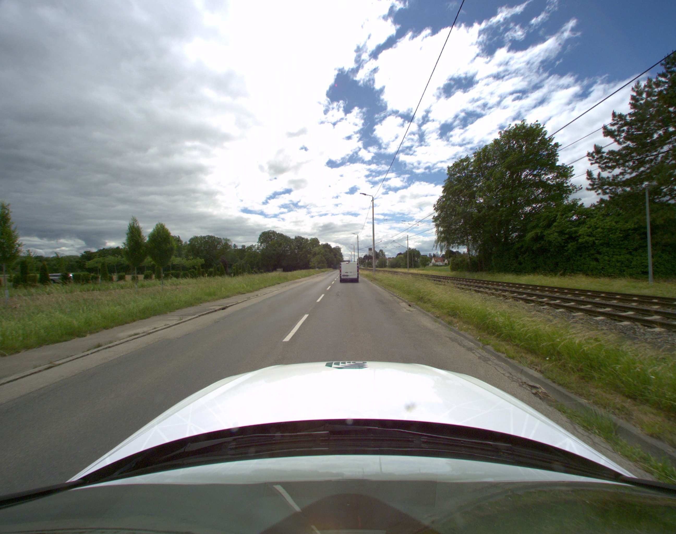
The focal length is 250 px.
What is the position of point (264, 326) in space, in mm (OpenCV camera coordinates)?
(-2059, 1584, 6630)

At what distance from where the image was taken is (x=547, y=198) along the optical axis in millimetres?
27978

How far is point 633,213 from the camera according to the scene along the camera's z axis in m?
18.2

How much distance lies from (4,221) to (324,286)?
17.1m

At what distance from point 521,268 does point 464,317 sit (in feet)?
95.6

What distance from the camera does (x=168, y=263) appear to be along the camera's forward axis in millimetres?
20201

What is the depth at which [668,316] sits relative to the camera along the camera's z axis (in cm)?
703

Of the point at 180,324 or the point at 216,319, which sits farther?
the point at 216,319

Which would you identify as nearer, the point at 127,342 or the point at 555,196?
the point at 127,342

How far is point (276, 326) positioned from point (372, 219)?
70.9 ft

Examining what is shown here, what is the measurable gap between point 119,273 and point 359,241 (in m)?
42.3

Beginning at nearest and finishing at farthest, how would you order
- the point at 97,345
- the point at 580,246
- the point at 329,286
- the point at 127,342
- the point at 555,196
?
the point at 97,345 → the point at 127,342 → the point at 329,286 → the point at 580,246 → the point at 555,196

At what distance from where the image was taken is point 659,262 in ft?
55.1

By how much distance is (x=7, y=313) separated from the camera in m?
6.68

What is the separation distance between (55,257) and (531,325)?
42.4m

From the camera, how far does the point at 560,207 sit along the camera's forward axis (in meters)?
23.9

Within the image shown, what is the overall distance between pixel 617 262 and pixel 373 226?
19.4 metres

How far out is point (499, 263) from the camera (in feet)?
109

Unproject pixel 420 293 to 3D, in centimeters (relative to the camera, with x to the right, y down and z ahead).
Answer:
(293, 106, 961)

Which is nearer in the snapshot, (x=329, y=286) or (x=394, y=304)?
(x=394, y=304)

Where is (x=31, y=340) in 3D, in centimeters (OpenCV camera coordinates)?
(-649, 154, 528)

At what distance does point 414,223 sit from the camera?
26856 mm

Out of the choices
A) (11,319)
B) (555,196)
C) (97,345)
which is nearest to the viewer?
(97,345)
